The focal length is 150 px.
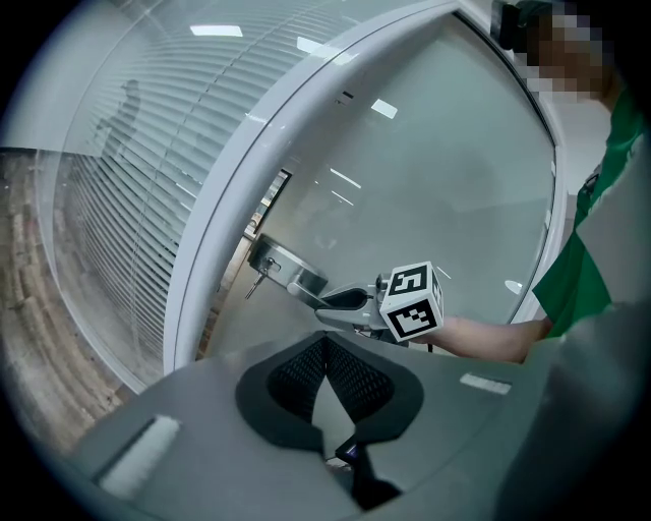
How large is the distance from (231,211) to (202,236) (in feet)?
0.175

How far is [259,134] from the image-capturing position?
14.8cm

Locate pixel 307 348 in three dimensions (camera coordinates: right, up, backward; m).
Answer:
(-0.011, -0.056, -0.084)

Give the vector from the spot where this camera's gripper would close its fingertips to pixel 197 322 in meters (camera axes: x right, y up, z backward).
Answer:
(-0.239, -0.065, -0.107)

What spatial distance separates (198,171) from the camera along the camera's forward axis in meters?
0.156

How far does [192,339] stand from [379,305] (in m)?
0.359

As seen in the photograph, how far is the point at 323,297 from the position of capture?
0.275 meters

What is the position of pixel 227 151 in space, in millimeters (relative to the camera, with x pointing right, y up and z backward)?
(-122, 130, -148)

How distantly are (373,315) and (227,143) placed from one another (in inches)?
12.18

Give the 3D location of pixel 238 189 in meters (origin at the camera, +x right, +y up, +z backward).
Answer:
(-0.108, 0.082, -0.165)

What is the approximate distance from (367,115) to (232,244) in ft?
1.209

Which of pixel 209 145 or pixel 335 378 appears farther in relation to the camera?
pixel 209 145

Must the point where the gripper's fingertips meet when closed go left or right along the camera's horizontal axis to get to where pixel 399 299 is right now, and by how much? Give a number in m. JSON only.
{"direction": "right", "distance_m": 0.081}

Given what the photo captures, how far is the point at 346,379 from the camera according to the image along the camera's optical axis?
0.076m

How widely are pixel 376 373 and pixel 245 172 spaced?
222 mm

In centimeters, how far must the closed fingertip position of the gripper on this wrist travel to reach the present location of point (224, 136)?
25.4

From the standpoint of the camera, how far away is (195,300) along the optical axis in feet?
0.646

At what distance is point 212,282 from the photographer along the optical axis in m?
0.199

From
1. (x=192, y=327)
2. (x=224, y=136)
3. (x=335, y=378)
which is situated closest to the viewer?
(x=335, y=378)

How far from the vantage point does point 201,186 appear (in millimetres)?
159

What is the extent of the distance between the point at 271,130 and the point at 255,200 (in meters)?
0.091

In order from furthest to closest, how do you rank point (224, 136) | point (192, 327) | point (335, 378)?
point (192, 327)
point (224, 136)
point (335, 378)

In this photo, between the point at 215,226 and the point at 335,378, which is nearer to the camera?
the point at 335,378

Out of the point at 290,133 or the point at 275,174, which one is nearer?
the point at 290,133

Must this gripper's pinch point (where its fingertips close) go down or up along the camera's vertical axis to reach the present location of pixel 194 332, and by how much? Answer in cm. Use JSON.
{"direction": "down", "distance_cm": 9.2}

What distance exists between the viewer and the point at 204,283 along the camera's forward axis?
19.3cm

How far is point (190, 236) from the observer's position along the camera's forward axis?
168 millimetres
